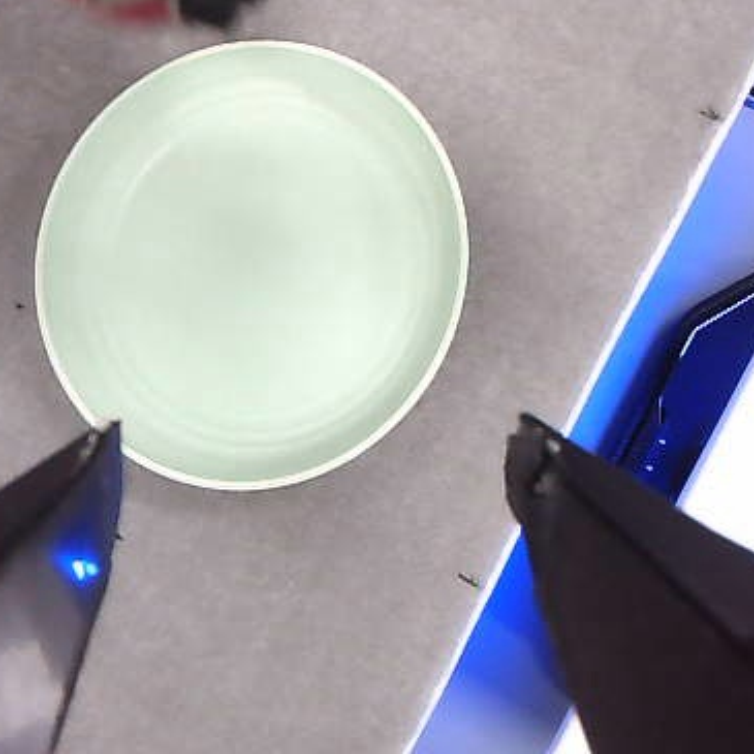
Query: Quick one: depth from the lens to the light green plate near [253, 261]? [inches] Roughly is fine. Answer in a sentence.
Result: Relative to the camera, the light green plate near [253, 261] sits at a depth of 17 inches.
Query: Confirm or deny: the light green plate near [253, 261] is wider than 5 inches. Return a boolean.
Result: True
